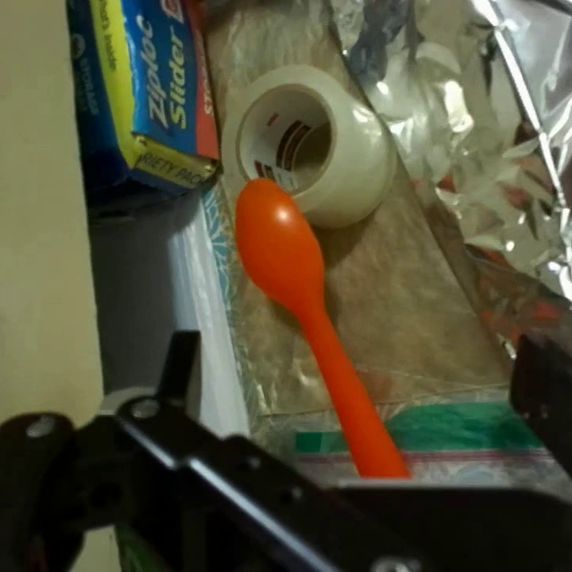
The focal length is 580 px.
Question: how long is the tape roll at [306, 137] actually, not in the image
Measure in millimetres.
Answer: ~71 mm

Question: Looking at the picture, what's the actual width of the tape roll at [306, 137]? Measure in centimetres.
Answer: ~4.7 cm

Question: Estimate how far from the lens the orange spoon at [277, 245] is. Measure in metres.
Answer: ~0.215 m

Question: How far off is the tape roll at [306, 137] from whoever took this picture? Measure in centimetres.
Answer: ~26.6 cm

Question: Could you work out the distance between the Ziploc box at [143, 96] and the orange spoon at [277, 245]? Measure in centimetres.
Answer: ~8.2 cm

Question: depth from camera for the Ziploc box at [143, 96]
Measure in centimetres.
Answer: ~23.3 cm

